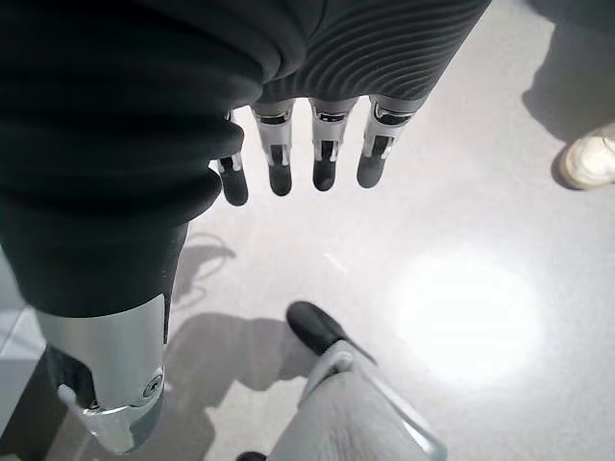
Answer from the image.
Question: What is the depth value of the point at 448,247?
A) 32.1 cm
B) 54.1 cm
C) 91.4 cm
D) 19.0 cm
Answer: B)

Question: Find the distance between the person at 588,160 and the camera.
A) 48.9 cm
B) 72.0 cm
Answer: A)

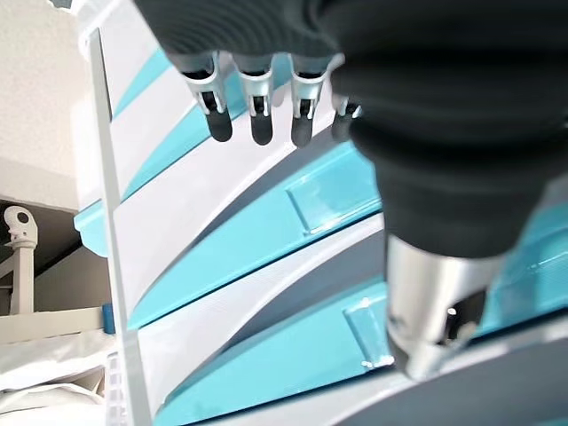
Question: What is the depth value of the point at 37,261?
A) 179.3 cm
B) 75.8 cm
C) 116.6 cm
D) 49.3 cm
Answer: C)

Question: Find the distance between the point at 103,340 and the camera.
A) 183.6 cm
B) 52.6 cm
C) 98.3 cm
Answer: C)

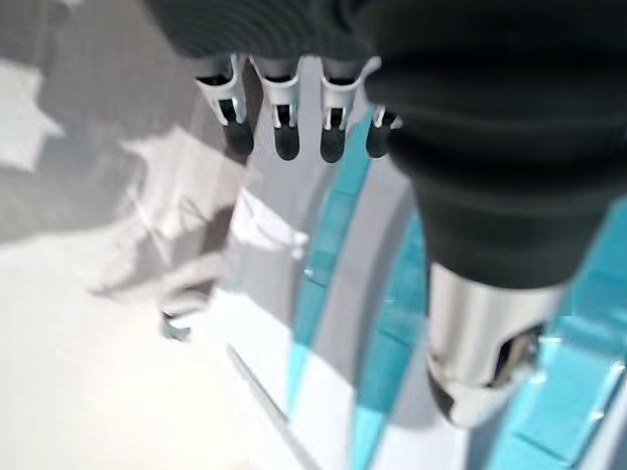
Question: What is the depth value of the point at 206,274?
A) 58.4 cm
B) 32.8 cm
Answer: A)

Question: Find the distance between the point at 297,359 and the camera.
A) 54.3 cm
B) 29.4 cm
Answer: B)

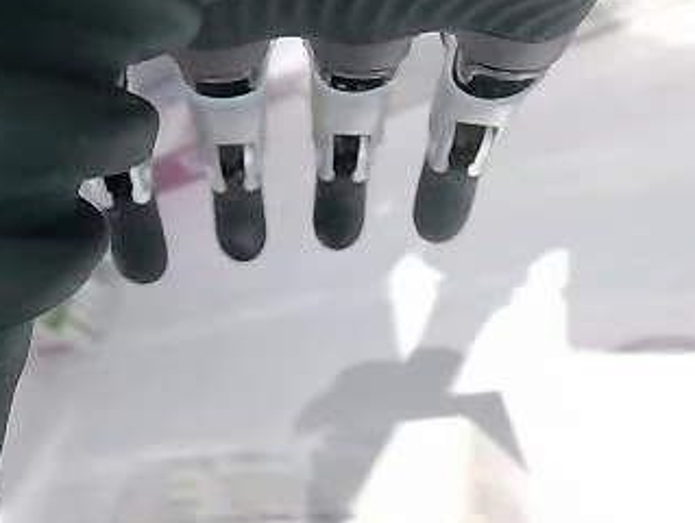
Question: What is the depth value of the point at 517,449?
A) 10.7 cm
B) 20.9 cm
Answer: B)

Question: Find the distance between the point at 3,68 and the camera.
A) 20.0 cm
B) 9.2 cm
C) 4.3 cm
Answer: C)

